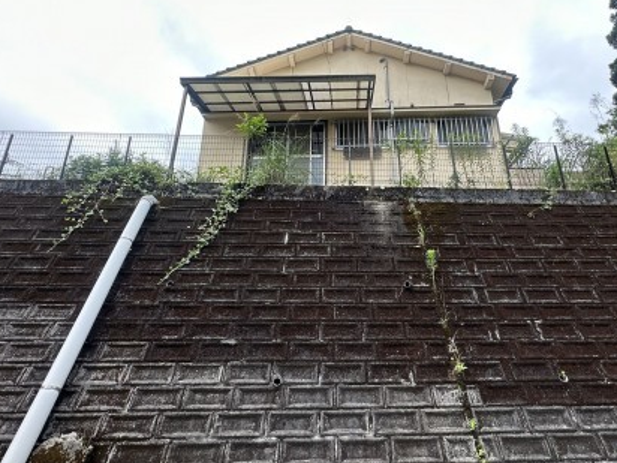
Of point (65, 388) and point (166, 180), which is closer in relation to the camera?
point (65, 388)

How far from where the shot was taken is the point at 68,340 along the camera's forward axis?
3323mm

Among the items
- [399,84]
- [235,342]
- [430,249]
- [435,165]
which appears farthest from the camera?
[399,84]

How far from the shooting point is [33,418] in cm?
288

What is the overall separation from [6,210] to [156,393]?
3372mm

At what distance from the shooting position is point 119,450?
2.77 meters

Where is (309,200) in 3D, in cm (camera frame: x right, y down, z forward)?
(4, -42, 494)

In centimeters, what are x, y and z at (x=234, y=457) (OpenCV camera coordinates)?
(-48, 152, 268)

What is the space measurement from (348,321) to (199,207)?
2.43m

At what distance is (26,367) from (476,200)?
195 inches

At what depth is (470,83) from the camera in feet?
31.7

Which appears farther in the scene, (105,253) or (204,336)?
(105,253)

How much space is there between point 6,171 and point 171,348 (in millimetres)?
4468

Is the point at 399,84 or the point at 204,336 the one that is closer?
the point at 204,336

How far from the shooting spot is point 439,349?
3223 mm

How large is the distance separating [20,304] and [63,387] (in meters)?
1.18

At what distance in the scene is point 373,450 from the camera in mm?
2649

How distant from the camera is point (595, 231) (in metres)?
4.30

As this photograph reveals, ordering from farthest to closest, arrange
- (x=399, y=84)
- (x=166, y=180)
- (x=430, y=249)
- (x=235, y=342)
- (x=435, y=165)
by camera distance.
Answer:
1. (x=399, y=84)
2. (x=435, y=165)
3. (x=166, y=180)
4. (x=430, y=249)
5. (x=235, y=342)

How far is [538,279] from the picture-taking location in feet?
12.4

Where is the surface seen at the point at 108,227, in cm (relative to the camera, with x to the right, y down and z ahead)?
(-225, -7, 461)

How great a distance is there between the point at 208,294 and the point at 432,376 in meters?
2.18

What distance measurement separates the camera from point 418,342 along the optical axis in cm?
329
